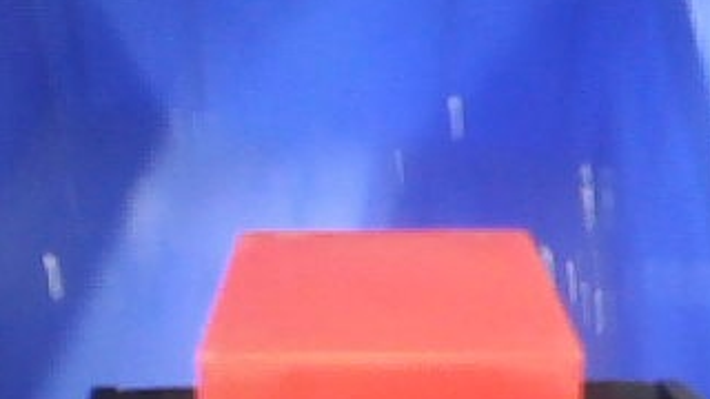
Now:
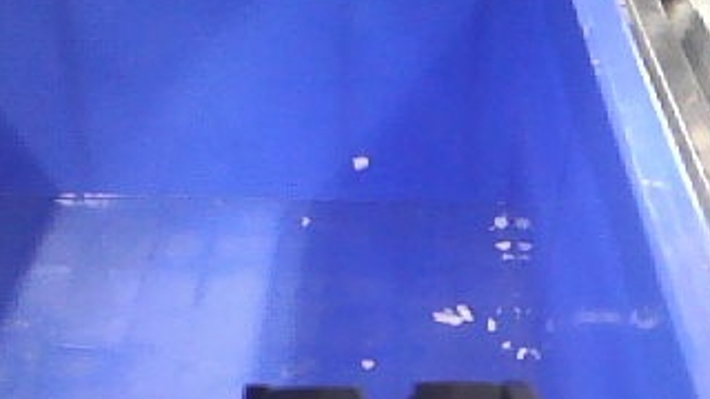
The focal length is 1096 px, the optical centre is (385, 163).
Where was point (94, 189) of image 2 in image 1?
[203, 114]
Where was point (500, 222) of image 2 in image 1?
[584, 170]
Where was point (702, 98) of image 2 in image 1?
out of view
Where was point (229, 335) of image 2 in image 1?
hidden
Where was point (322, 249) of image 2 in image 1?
[413, 187]
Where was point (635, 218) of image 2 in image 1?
out of view
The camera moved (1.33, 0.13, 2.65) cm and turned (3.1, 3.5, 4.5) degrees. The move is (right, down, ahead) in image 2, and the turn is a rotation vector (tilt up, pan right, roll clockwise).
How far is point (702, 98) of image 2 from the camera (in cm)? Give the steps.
In image 1: out of view, so can't triangulate
Depth ≈ 70.9 cm
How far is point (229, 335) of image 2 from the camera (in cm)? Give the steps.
In image 1: hidden, so can't triangulate
Depth ≈ 50.3 cm
